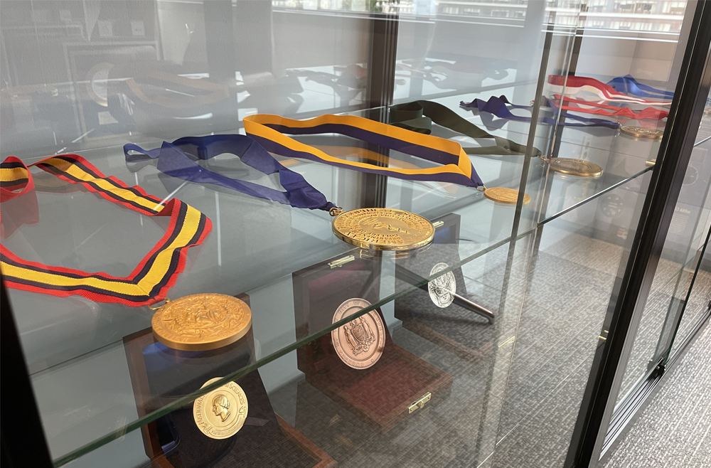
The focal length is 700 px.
Which sits further from the lens, the circular medal at pixel (383, 229) or the wooden display stand at pixel (347, 382)?
the wooden display stand
Looking at the picture, what's the actual width of the blue ribbon at pixel (246, 153)? A rough figure will do. Write numbers in words.
four centimetres
I'd like to know the distance between the medal ribbon at pixel (371, 135) and the blue ribbon at pixel (246, 153). A rough figure will do. Write numbers in words.
fourteen centimetres
